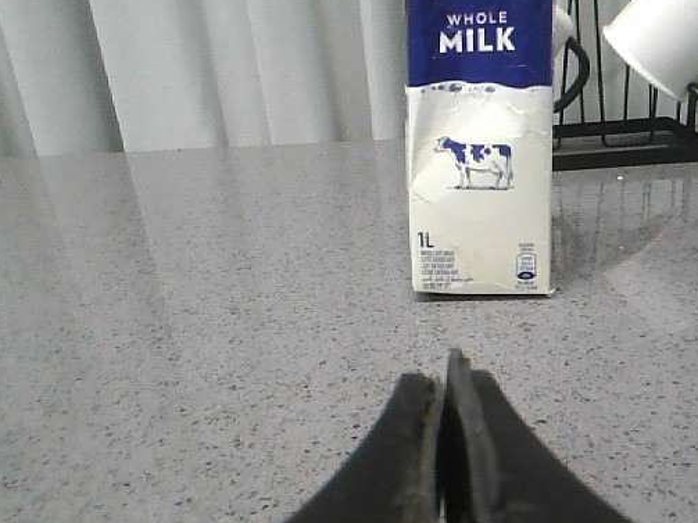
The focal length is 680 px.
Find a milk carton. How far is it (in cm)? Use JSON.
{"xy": [478, 90], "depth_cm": 32.7}
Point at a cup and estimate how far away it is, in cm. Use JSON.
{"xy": [687, 15], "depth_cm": 51.9}
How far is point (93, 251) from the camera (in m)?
0.492
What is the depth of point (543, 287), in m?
0.363
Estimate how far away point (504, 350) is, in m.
0.318
